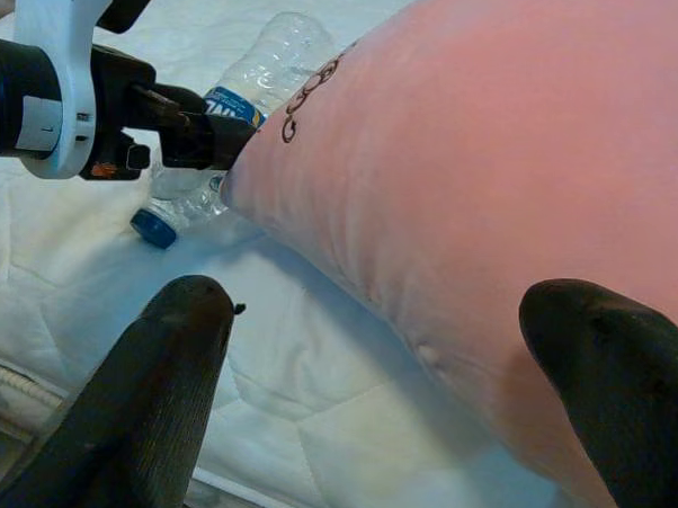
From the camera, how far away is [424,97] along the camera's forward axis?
159 mm

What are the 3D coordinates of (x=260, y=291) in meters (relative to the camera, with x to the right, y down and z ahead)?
(-0.047, 0.022, 0.275)

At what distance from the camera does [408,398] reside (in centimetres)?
23.4

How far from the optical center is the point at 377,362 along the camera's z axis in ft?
0.802

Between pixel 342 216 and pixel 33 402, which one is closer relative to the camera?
pixel 342 216

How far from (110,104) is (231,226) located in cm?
11.2

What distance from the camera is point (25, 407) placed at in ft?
1.103

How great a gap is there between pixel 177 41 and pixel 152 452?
0.493 metres

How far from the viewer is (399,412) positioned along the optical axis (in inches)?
9.16

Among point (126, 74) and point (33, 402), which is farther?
point (33, 402)

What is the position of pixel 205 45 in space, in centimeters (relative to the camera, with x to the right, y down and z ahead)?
(-13.2, -20.6, 45.8)

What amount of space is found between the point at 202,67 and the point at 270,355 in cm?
30.3

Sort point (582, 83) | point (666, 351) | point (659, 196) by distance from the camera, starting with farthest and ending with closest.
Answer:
point (582, 83) → point (659, 196) → point (666, 351)

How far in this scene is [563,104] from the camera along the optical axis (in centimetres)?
13.3

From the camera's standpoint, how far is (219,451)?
25.6 centimetres

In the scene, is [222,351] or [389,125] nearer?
[222,351]

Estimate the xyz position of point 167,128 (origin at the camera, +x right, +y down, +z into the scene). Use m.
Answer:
(-0.084, -0.061, 0.227)

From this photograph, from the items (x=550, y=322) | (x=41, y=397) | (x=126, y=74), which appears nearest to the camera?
(x=550, y=322)

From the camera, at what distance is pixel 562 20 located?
15.1cm

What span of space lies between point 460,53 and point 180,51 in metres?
0.377

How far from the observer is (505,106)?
0.460 feet

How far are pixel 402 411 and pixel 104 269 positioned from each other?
0.688 feet
